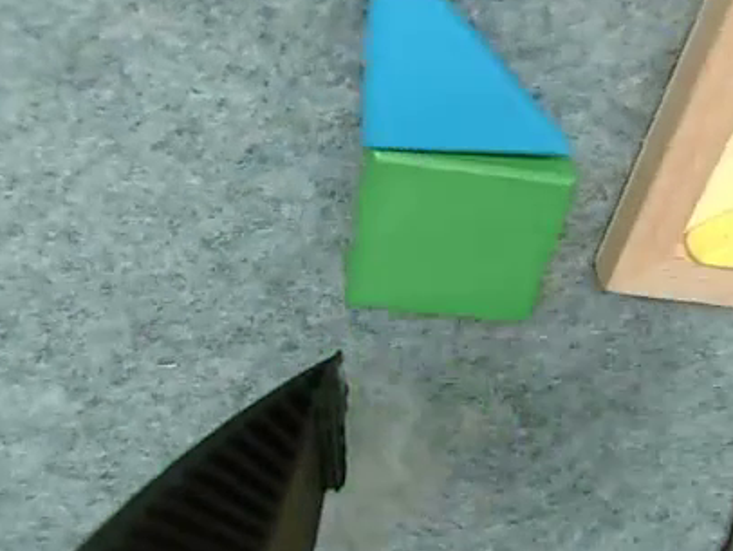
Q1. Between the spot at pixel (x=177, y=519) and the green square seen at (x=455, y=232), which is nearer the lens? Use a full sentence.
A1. The green square seen at (x=455, y=232) and the spot at pixel (x=177, y=519) differ in depth, and the closer of them is the spot at pixel (x=177, y=519).

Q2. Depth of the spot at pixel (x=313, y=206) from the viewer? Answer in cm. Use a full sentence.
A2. In camera coordinates, the spot at pixel (x=313, y=206) has a depth of 14.8 centimetres.

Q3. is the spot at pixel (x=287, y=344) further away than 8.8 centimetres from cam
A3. Yes

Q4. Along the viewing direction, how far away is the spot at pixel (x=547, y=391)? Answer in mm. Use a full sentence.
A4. The range from the camera to the spot at pixel (x=547, y=391) is 181 millimetres.

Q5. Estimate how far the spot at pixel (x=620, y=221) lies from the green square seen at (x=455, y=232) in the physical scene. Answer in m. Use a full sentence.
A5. A straight line from the green square seen at (x=455, y=232) to the spot at pixel (x=620, y=221) would be 0.031 metres long.

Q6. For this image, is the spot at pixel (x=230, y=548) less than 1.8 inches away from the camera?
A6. No

